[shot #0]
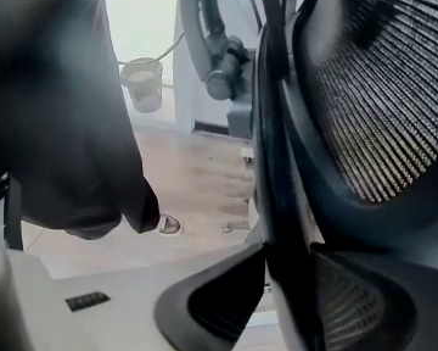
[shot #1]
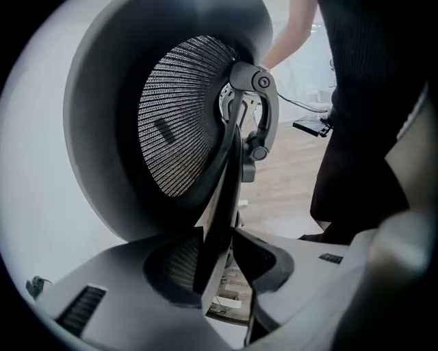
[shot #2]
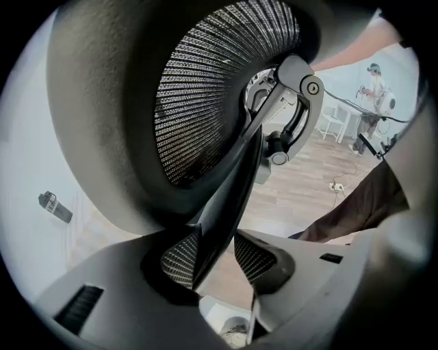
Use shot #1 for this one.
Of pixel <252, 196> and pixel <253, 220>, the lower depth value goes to pixel <253, 220>.
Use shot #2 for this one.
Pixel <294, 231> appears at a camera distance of 79.1 centimeters.
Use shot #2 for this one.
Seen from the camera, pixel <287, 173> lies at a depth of 124.3 centimeters.
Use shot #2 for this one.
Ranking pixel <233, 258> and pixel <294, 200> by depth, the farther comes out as pixel <294, 200>.
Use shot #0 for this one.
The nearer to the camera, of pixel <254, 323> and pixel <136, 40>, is pixel <254, 323>.
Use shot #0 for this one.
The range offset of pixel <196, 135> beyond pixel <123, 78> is 25.6 centimeters.
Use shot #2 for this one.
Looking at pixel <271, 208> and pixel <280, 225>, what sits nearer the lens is pixel <280, 225>.
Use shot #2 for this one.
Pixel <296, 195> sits 100.8 centimeters from the camera.
